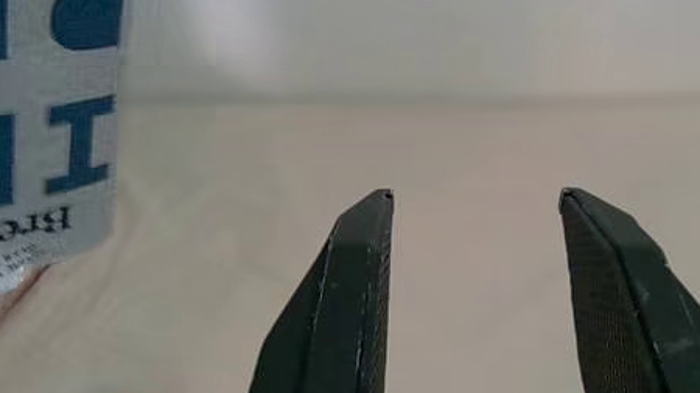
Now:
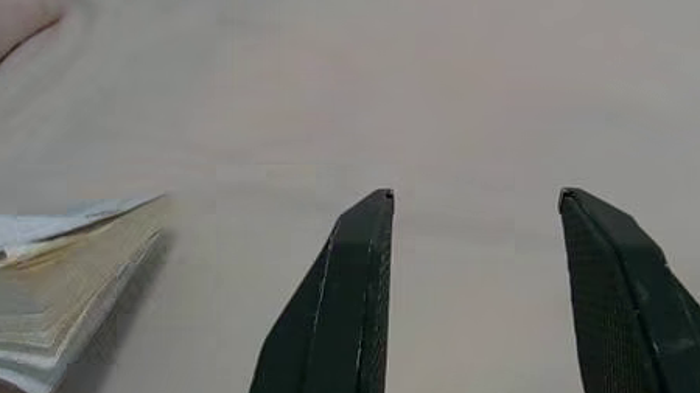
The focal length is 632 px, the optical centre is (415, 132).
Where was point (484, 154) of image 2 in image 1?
out of view
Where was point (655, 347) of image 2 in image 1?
on the gripper
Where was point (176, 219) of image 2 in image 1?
out of view
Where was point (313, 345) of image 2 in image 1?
on the gripper
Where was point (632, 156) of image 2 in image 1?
out of view
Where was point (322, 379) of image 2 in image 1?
on the gripper
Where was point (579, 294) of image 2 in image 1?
on the gripper
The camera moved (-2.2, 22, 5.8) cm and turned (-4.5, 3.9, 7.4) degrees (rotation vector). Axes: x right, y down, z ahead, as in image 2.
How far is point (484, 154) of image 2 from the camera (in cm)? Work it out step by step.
In image 1: out of view, so can't triangulate
Depth ≈ 42.1 cm
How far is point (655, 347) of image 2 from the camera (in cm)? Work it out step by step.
In image 1: it moves with the camera, so can't triangulate
Depth ≈ 7.1 cm
